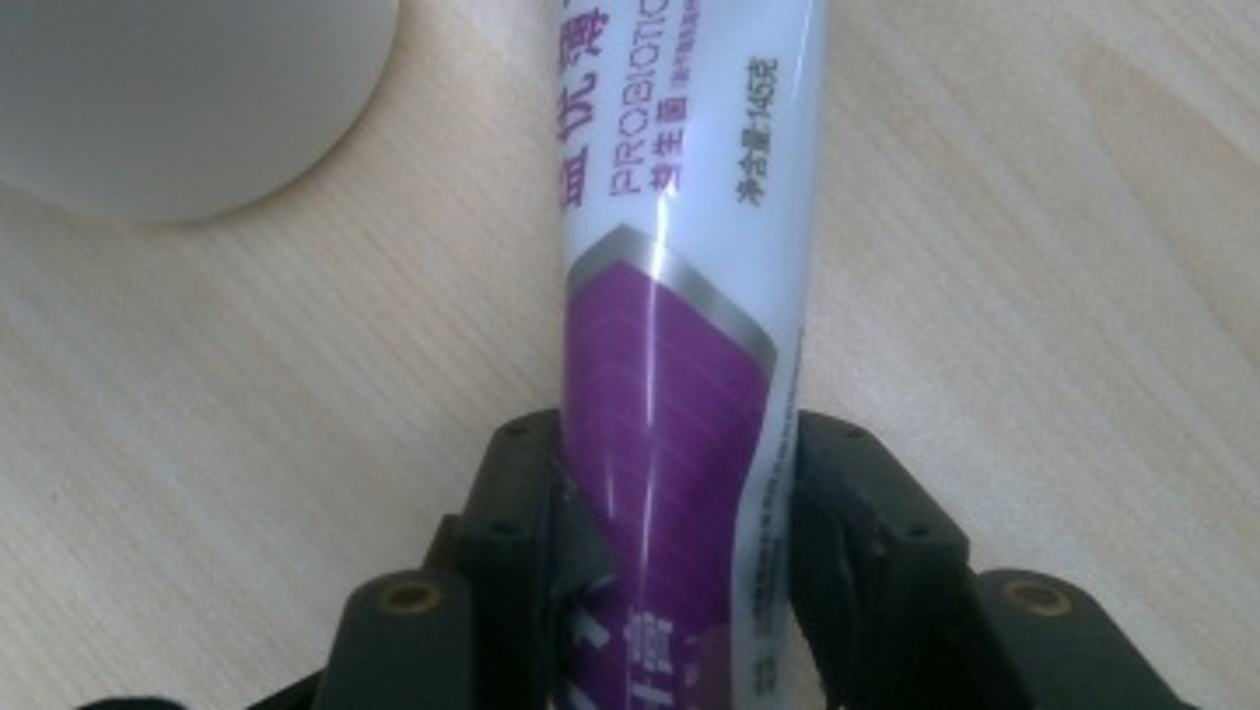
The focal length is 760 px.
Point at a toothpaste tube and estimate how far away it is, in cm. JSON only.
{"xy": [691, 75], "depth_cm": 7.1}
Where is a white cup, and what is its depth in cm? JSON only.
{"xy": [145, 110], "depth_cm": 7.9}
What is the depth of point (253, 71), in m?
0.09
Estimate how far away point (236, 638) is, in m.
0.11
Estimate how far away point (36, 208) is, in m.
0.11
